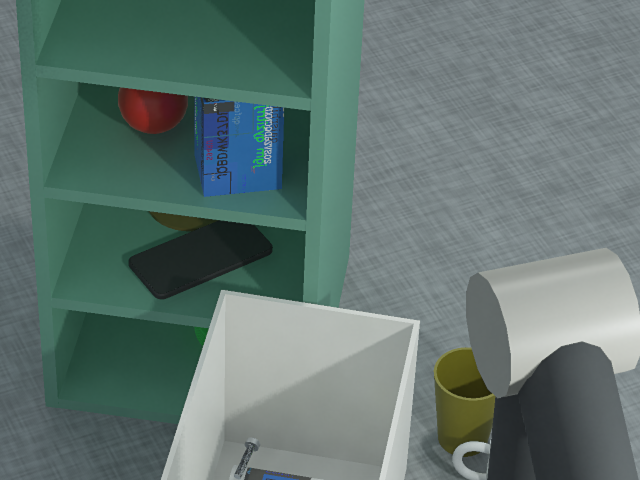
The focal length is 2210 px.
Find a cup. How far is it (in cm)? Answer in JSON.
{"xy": [461, 401], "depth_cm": 227.1}
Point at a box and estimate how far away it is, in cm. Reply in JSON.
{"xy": [238, 146], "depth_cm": 211.9}
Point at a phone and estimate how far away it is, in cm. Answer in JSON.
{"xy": [199, 257], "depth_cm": 230.1}
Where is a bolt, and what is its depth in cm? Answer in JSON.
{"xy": [246, 457], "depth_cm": 225.7}
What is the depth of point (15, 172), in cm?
265.1
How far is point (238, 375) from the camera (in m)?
2.27
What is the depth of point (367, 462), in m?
2.33
